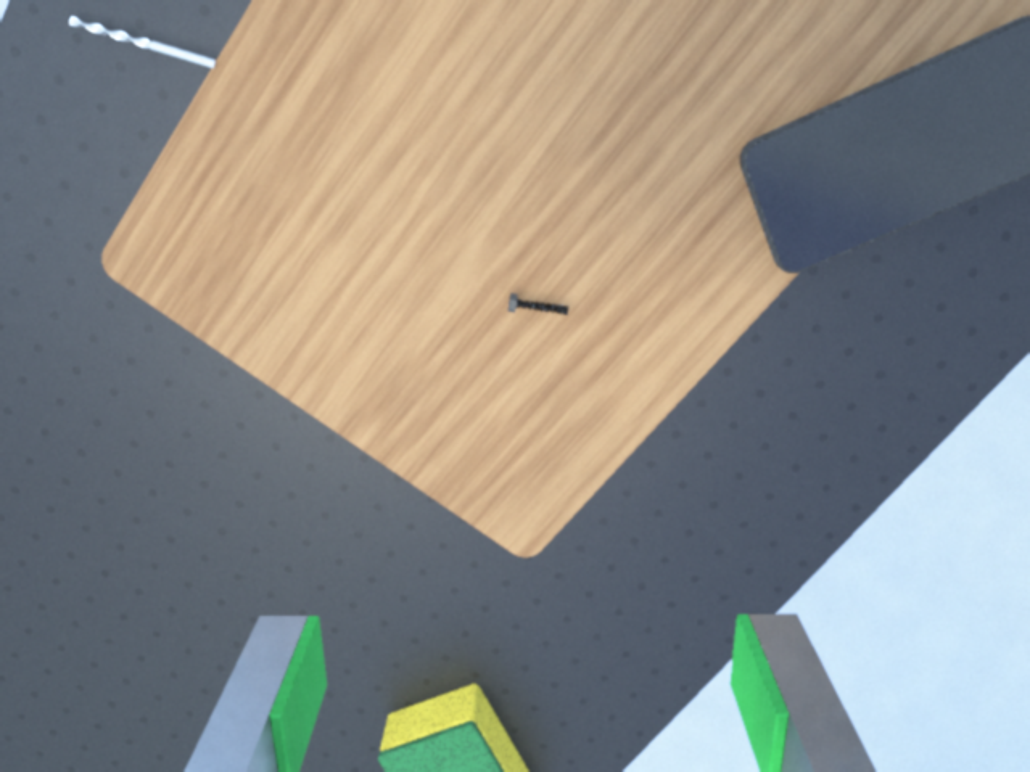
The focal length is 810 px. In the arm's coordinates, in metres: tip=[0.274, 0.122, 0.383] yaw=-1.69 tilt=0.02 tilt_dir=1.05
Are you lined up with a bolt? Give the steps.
Bolt: pixel (536, 306)
Going straight down, the gripper lands at: (533, 307)
Offset right in the image ~ 0.002 m
Offset up in the image ~ 0.000 m
Image right, in the arm's axes = (cos(yaw), sin(yaw)) = (cos(-1.69), sin(-1.69)) = (-0.119, -0.993)
Image up, in the arm's axes = (-sin(yaw), cos(yaw)) = (0.993, -0.119)
Move = offset right * image right + offset up * image up = 0.002 * (-0.119, -0.993) + 0.000 * (0.993, -0.119) = (0.000, -0.002) m
Target = tip + move = (0.274, 0.122) + (0.000, -0.002) = (0.274, 0.120) m
Length of the move = sqrt(0.000**2 + (-0.002)**2) = 0.002 m
Lined up (within 0.02 m)? 0.002 < 0.02, so yes
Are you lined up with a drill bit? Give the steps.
Drill bit: pixel (148, 44)
Going straight down, the gripper lands at: (533, 307)
Offset right in the image ~ -0.190 m
Offset up in the image ~ 0.134 m
Image right, in the arm's axes = (cos(yaw), sin(yaw)) = (cos(-1.69), sin(-1.69)) = (-0.119, -0.993)
Image up, in the arm's axes = (-sin(yaw), cos(yaw)) = (0.993, -0.119)
Move = offset right * image right + offset up * image up = -0.190 * (-0.119, -0.993) + 0.134 * (0.993, -0.119) = (0.156, 0.173) m
Target = tip + move = (0.274, 0.122) + (0.156, 0.173) = (0.430, 0.295) m
Length of the move = sqrt(0.156**2 + 0.173**2) = 0.233 m
Lined up (within 0.02 m)? 0.233 >= 0.02, so no
